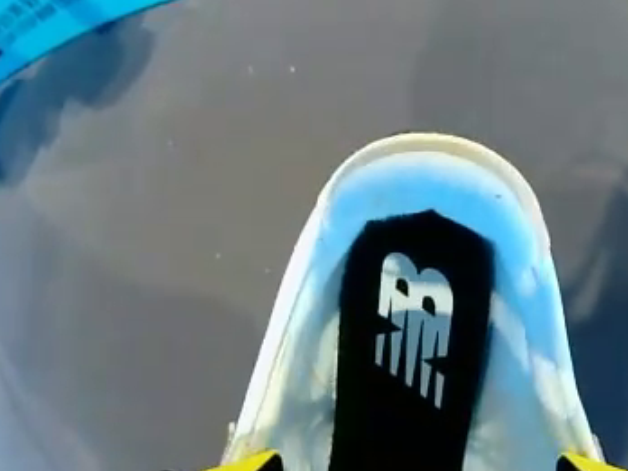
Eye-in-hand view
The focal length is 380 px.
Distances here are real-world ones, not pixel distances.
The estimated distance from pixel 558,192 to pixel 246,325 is 18.3 cm.
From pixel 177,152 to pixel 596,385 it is 28.1 cm.
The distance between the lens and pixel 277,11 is 23.5 cm.
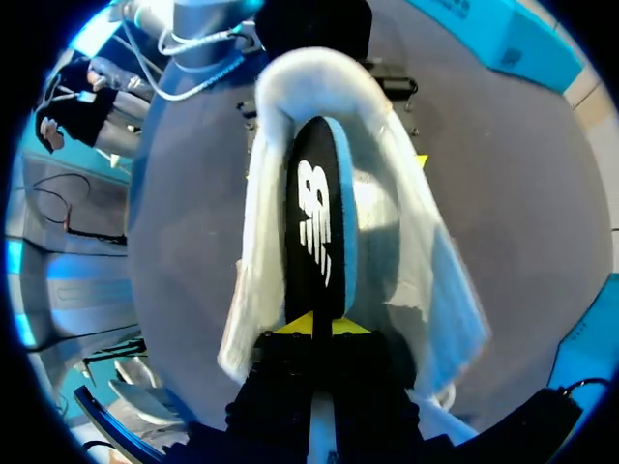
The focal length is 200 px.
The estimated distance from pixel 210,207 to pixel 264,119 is 15.4 cm.
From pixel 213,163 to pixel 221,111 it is 8.3 cm.
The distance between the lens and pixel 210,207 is 19.5 cm.
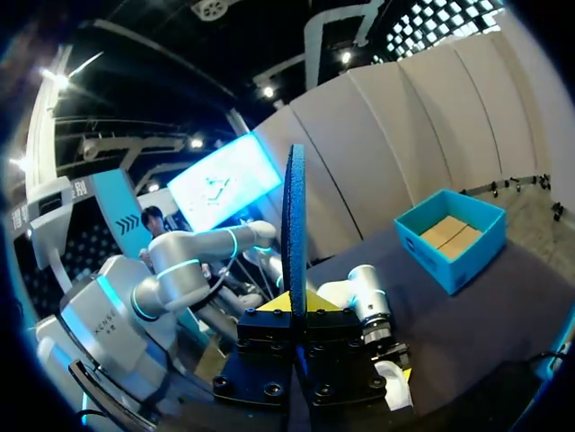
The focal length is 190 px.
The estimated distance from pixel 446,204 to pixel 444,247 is 23.9 cm.
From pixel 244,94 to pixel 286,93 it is 115.9 cm.
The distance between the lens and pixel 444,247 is 57.3 cm.
